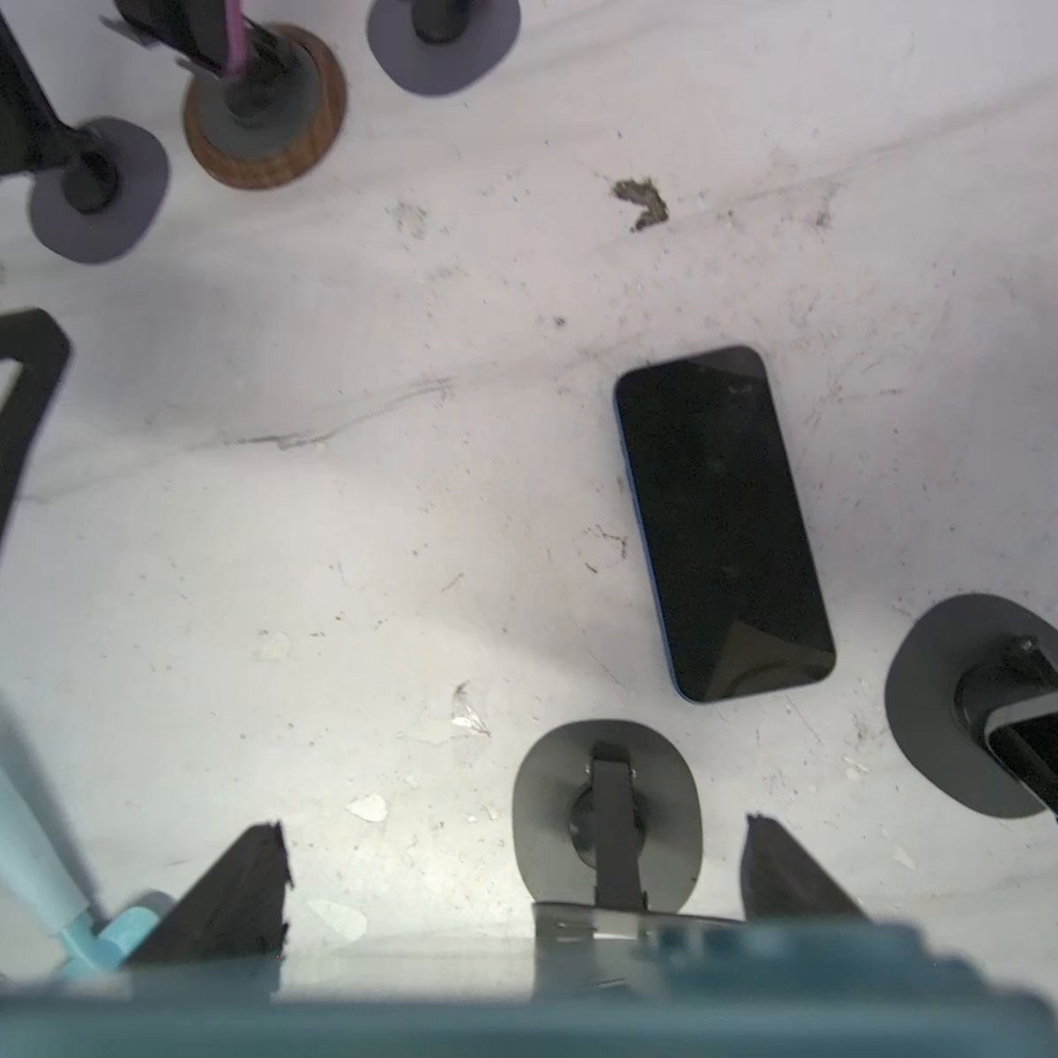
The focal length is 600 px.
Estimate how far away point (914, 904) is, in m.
0.25
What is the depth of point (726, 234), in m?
0.30
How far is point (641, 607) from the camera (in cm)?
27.6
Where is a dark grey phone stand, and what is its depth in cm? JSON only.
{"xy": [977, 659], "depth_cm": 25.8}
